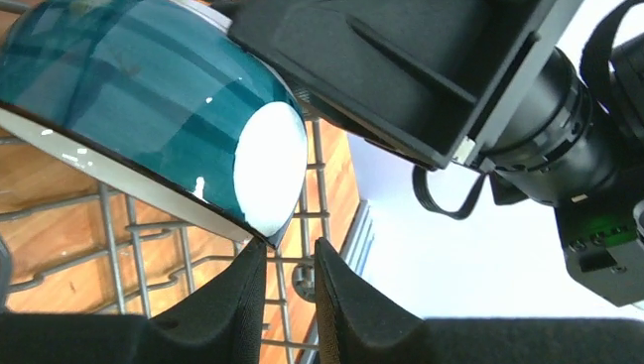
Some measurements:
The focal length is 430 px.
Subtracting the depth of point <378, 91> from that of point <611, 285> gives 9.7cm.
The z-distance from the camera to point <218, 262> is 31.5cm.
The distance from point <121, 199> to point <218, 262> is 10.7cm.
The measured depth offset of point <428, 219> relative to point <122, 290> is 53.1cm.
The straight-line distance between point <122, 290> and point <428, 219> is 60.5cm.
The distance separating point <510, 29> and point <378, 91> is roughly 4.8cm.
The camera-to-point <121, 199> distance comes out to 22.6cm.
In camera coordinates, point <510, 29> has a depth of 14.4cm.
